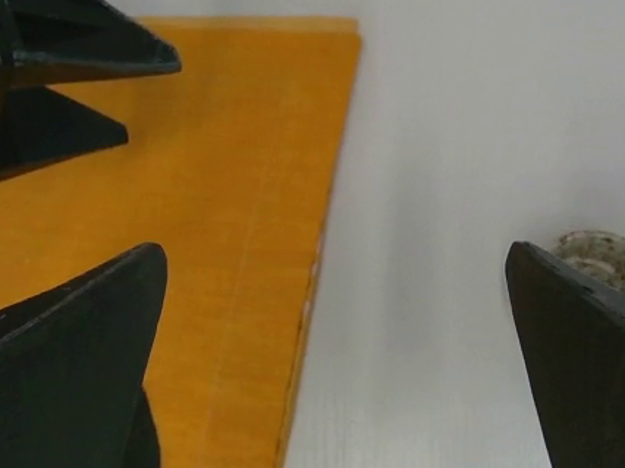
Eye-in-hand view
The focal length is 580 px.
gripper pushed 4 cm where it points... still short of the speckled grey ceramic cup at [608, 257]?
=> yes
Does the speckled grey ceramic cup at [608, 257] sit on the left-hand side of the gripper in this picture?
=> no
